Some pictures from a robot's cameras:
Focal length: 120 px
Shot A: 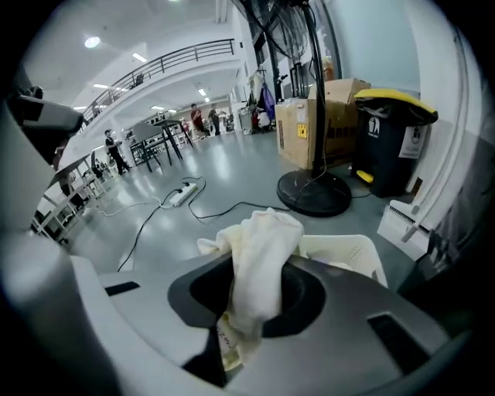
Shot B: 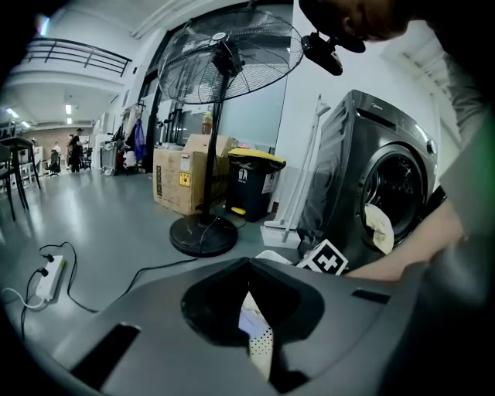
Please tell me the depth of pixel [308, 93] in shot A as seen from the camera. 1.40 meters
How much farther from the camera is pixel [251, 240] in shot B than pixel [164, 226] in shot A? 0.18 meters
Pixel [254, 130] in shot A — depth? 2.75 meters
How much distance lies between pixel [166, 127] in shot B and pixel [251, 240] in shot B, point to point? 2.38 meters
